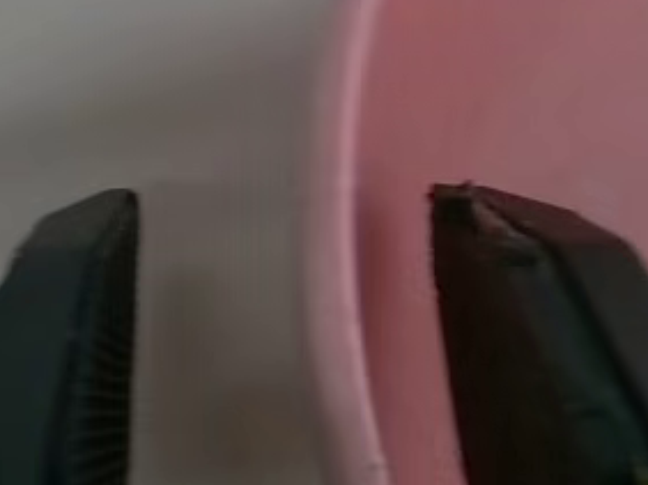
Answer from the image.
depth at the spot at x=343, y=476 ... 8cm
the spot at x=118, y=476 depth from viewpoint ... 8cm
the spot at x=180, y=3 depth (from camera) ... 12cm
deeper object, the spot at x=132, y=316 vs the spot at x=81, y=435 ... The spot at x=132, y=316
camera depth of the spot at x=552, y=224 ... 8cm
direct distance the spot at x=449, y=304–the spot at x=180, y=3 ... 6cm
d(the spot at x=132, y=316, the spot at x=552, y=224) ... 4cm
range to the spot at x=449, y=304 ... 9cm
